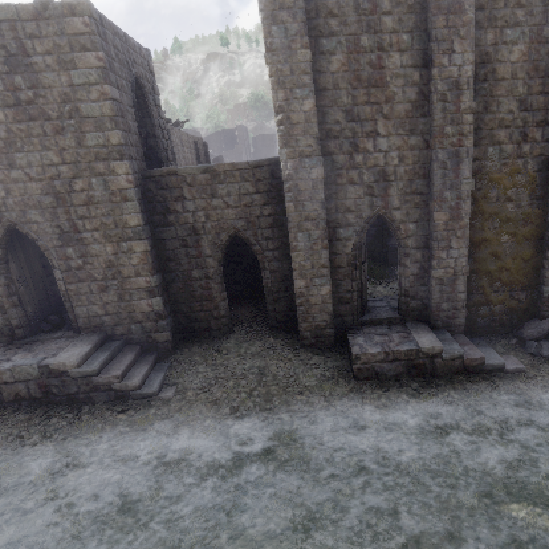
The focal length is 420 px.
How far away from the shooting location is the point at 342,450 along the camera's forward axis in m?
11.3

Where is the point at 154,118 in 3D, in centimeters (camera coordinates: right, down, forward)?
(-447, -587, 1824)

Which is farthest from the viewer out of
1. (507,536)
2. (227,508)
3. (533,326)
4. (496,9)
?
(533,326)

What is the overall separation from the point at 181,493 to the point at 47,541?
2.92 m

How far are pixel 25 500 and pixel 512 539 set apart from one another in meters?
11.6

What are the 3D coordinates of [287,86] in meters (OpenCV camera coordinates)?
(0.51, -5.60, 13.84)

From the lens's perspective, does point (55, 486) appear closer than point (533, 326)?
Yes

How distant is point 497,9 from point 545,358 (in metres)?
11.4

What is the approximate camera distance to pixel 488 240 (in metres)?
14.7

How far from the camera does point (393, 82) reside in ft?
45.6

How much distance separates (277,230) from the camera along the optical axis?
1613 cm

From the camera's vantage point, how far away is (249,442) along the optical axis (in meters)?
12.0

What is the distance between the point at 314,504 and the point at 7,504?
7551 millimetres

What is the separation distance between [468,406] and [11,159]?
634 inches

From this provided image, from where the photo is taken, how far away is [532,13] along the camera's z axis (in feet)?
43.1

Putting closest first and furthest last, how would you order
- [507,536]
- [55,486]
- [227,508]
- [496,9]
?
1. [507,536]
2. [227,508]
3. [55,486]
4. [496,9]

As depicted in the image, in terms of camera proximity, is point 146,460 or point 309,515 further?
point 146,460

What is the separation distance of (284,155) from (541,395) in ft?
37.4

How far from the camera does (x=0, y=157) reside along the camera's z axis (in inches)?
584

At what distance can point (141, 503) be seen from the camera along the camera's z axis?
1042 centimetres

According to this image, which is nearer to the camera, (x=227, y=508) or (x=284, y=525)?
(x=284, y=525)

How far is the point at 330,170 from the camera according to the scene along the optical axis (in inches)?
578

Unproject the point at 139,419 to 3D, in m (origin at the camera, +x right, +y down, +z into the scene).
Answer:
(-3.97, 4.44, 12.98)
